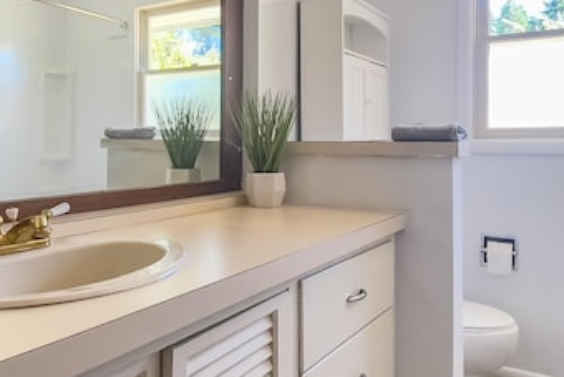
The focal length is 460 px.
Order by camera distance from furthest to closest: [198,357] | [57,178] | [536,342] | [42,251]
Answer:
[536,342], [57,178], [42,251], [198,357]

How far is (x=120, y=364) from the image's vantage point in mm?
685

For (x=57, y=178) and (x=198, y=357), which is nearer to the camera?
(x=198, y=357)

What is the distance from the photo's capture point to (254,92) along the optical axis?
1736 millimetres

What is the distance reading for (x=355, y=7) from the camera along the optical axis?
75.1 inches

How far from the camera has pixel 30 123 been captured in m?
1.23

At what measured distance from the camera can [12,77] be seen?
120cm

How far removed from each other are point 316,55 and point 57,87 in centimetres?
101

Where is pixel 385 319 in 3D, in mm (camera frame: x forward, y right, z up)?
(1332, 306, -370)

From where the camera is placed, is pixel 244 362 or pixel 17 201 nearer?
pixel 244 362

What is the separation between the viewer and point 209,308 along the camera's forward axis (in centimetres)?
75

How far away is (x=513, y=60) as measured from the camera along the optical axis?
1996 mm

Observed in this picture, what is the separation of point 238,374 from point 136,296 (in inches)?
10.8

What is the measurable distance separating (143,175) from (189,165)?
0.62 ft

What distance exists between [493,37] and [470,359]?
1427 mm

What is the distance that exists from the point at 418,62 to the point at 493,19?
0.41 m

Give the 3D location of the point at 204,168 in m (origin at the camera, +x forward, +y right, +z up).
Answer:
(1.66, -0.26, 0.08)

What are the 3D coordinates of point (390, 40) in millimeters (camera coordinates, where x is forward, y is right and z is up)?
(2228, 567, 766)

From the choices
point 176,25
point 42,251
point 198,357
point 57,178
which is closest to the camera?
point 198,357

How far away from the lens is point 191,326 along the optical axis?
2.55ft

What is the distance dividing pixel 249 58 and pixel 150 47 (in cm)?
39

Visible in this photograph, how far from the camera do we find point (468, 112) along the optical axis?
79.7 inches
